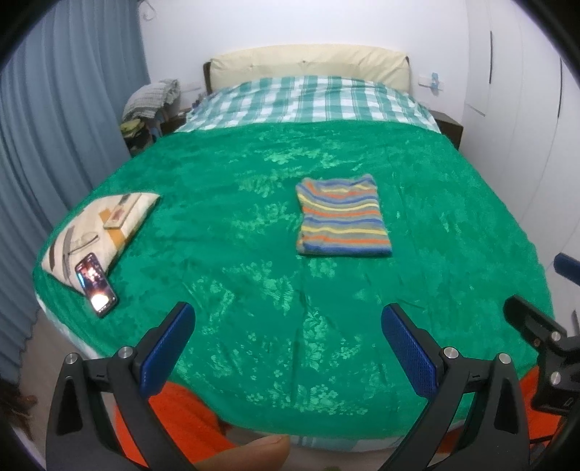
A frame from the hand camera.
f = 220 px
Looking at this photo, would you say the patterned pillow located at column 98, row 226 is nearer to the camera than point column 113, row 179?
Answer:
Yes
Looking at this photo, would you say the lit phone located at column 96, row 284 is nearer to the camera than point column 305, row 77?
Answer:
Yes
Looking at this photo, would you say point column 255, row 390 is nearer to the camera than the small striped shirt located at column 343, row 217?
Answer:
Yes
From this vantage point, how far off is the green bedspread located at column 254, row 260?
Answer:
Estimated at 43.7 cm.
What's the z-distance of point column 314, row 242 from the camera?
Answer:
43.1 cm or so.
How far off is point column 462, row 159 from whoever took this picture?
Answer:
Estimated at 68.3 cm.
